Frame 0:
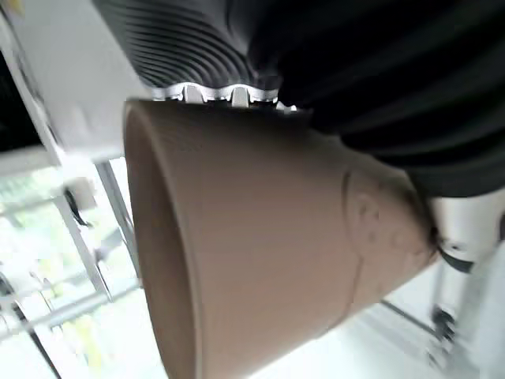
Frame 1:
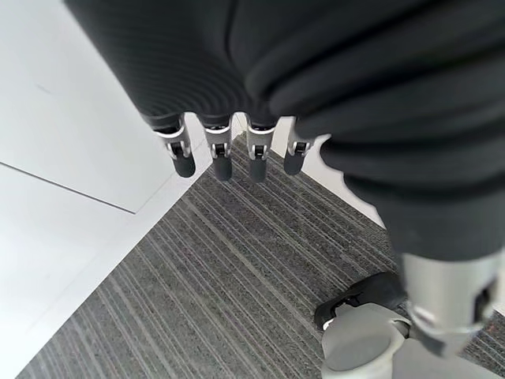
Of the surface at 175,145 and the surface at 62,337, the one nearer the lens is the surface at 175,145.
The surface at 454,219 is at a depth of 5.8 centimetres.
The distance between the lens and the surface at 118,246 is 70.7 centimetres.
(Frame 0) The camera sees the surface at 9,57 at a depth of 108.1 centimetres.
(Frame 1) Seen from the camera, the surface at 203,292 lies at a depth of 62.0 centimetres.
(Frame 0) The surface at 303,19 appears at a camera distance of 5.1 centimetres.
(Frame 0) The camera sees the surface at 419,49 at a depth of 4.8 centimetres.
